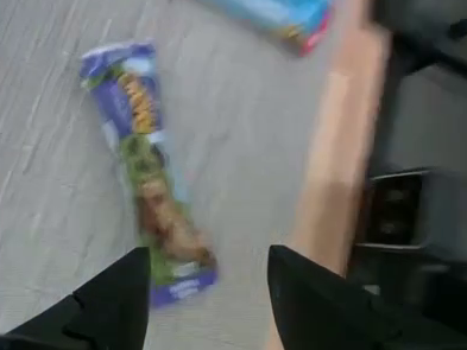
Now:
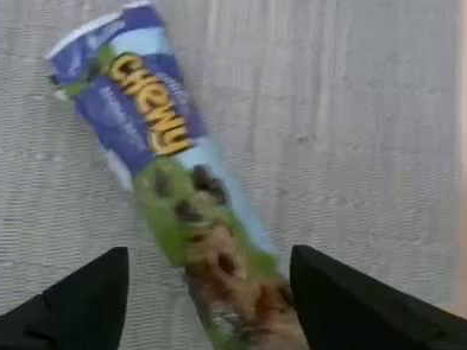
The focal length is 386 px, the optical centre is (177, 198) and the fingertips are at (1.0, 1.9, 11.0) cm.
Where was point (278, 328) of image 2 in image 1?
[178, 241]
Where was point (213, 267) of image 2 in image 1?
[149, 199]
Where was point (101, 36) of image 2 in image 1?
[116, 55]
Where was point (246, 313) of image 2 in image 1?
[162, 229]
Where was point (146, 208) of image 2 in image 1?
[122, 159]
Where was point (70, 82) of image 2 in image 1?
[91, 77]
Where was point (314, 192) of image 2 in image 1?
[220, 172]
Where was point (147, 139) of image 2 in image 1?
[131, 122]
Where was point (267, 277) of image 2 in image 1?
[180, 211]
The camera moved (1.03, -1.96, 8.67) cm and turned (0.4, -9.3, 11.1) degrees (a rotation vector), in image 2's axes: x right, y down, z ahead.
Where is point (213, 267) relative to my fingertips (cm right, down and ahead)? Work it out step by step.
Same point in image 1: (149, 199)
Lens distortion: small
Without the rotation = (149, 199) rotated by (-0.4, 9.3, -11.1) degrees = (212, 201)
Shift in y = 201 − 267 = -66 px
Pixels from centre = 201 − 198 = 3 px
Depth = (focal length × move down − pixels from centre × move ahead) / shift = (386 × (-1.96) − 3 × 8.67) / (-66) = (-756.56 − 26.01) / (-66) = -782.57 / (-66) = 11.9 cm
Right of the camera = (x − centre x) × depth / focal length = (213 − 177) × 11.9 / 386 = 1.1 cm
Down from the camera = (y − centre y) × depth / focal length = (267 − 198) × 11.9 / 386 = 2.1 cm
Offset = (right, down, depth) − fingertips = (1.1, 2.1, 11.9) − (1.0, 1.9, 11.0) = (0.1, 0.2, 0.9) cm
Between the fingers? maybe
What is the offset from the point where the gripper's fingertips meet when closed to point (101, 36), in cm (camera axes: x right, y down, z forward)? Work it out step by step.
Same point in image 1: (116, 55)
Lens distortion: small
Without the rotation = (116, 55) rotated by (-0.4, 9.3, -11.1) degrees = (153, 69)
Shift in x = 153 − 101 = 52 px
Pixels from centre = 153 − 177 = -24 px
Depth = (focal length × move right − pixels from centre × move ahead) / shift = (386 × 1.03 − (-24) × 8.67) / 52 = (397.58 − (-208.08)) / 52 = 605.66 / 52 = 11.6 cm
Right of the camera = (x − centre x) × depth / focal length = (101 − 177) × 11.6 / 386 = -2.3 cm
Down from the camera = (y − centre y) × depth / focal length = (36 − 198) × 11.6 / 386 = -4.9 cm
Offset = (right, down, depth) − fingertips = (-2.3, -4.9, 11.6) − (1.0, 1.9, 11.0) = (-3.3, -6.8, 0.6) cm
Between the fingers? no
